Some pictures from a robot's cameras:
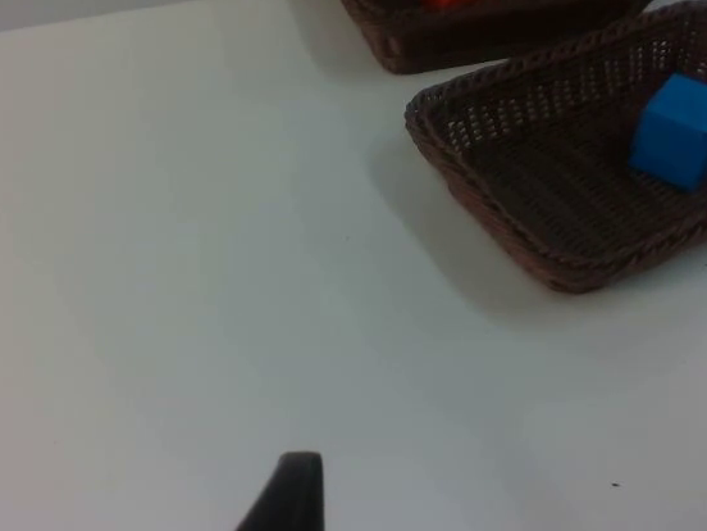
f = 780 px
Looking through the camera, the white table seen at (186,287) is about 509 millimetres away.
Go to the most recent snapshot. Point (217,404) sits 450 millimetres from the camera.
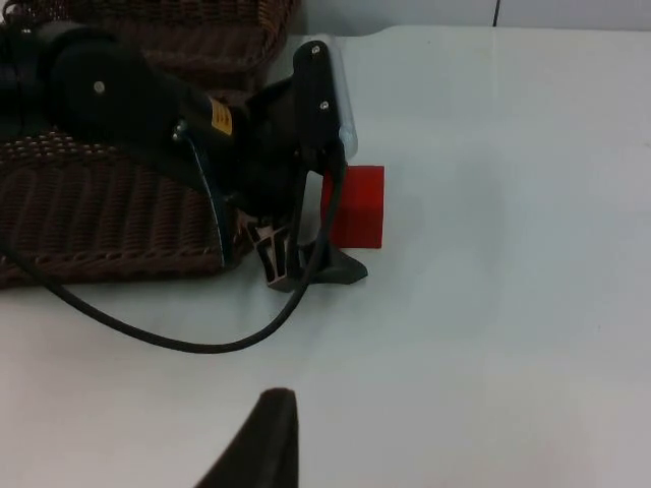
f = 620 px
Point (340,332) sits 455 millimetres from the camera.
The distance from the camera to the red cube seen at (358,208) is 473 millimetres.
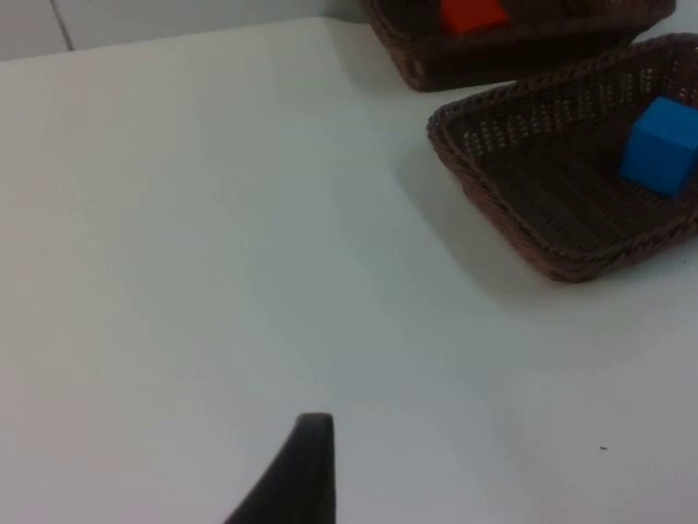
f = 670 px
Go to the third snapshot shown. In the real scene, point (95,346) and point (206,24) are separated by 404 millimetres, point to point.
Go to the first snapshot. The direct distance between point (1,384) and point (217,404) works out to 127 millimetres.
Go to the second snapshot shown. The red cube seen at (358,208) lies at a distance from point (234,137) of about 130 millimetres.
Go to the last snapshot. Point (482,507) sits 394 millimetres from the camera.
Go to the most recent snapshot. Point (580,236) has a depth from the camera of 516 millimetres.
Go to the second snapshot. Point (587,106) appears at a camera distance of 619 millimetres.
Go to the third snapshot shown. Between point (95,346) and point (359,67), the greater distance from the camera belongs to point (359,67).
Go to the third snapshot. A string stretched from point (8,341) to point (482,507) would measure 337 millimetres.
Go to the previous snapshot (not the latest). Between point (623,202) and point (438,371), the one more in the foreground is point (438,371).
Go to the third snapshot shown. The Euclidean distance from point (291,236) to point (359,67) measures 244 millimetres.
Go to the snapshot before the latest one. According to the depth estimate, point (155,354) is 450 millimetres from the camera.
